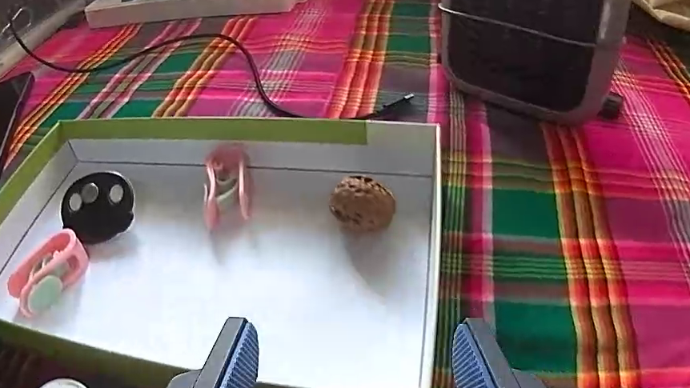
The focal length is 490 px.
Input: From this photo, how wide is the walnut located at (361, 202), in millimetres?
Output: 30 millimeters
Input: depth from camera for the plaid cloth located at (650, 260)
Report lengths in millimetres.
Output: About 218 millimeters.
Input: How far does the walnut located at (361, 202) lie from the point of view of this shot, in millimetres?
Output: It's 228 millimeters away.
